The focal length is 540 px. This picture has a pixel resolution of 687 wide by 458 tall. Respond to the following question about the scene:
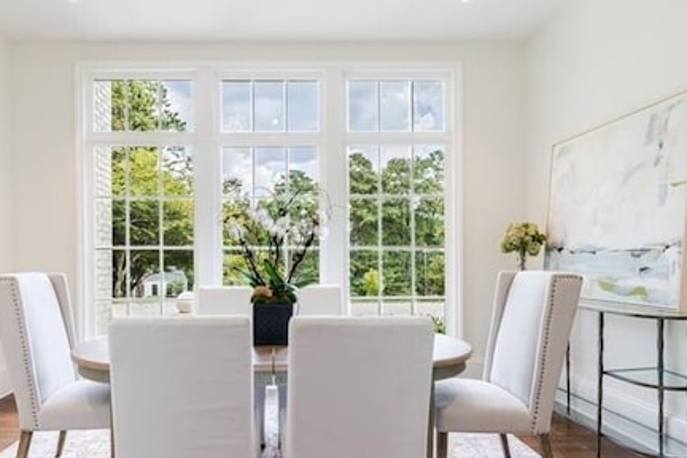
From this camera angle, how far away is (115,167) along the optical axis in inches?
176

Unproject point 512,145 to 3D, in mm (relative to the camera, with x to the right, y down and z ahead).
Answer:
(1395, -687, 4760)

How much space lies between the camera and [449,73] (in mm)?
4790

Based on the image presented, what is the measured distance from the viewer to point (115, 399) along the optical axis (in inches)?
61.8

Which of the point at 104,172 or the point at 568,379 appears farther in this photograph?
the point at 104,172

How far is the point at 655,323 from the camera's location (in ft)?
10.4

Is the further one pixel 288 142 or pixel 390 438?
pixel 288 142

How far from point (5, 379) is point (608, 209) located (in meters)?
4.48

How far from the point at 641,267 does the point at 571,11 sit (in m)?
2.01

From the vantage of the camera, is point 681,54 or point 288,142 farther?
point 288,142

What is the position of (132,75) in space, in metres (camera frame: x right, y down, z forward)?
(-1.80, -1.30, 4.51)

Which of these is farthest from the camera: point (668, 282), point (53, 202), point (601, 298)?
point (53, 202)

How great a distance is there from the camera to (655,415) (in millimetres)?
3155

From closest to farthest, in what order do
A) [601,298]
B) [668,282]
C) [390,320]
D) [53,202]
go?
1. [390,320]
2. [668,282]
3. [601,298]
4. [53,202]

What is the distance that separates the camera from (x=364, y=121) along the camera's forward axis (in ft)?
15.6

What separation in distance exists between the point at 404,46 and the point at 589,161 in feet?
5.83

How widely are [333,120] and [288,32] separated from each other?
774 millimetres

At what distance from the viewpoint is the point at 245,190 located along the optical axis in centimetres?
456

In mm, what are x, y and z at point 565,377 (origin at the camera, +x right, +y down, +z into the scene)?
(1588, 1084, 4031)

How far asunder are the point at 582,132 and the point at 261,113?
2.44m

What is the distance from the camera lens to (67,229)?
426cm

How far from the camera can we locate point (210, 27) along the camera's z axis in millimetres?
4221

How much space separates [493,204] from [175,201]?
268 centimetres
